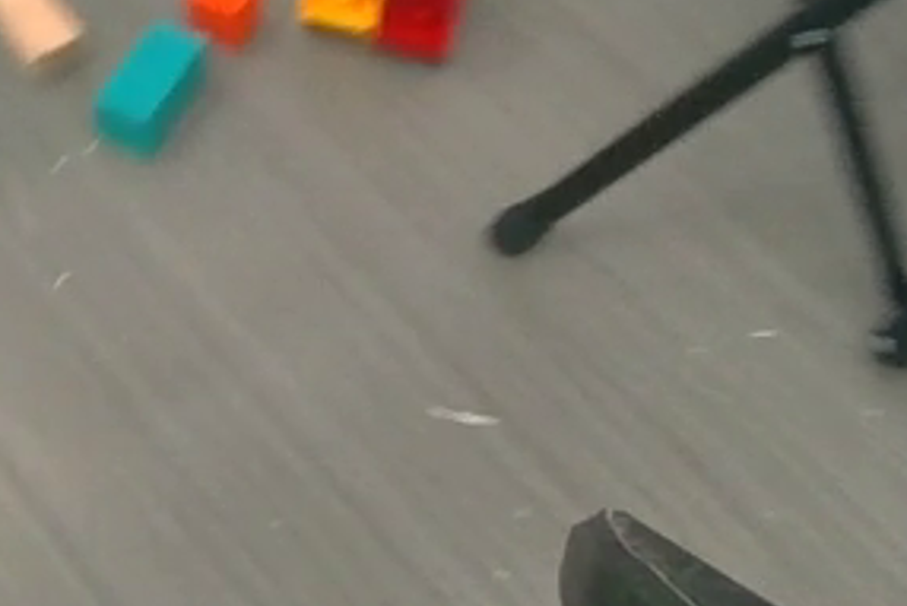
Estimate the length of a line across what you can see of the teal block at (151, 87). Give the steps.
Actual span ≈ 5.6 cm
Opposite edges: (115, 145), (188, 30)
Span in the image = √((188 − 115)² + (145 − 30)²) = 136 px
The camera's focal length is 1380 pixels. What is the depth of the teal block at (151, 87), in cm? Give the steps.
Depth = focal length × actual span / span in the image = 1380 × 5.6 / 136 = 56.8 cm
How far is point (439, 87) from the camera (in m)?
0.578
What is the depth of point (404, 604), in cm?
46.3
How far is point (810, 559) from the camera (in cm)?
47.5
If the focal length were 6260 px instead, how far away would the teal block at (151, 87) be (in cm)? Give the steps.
Depth = focal length × actual span / span in the image = 6260 × 5.6 / 136 = 257.8 cm
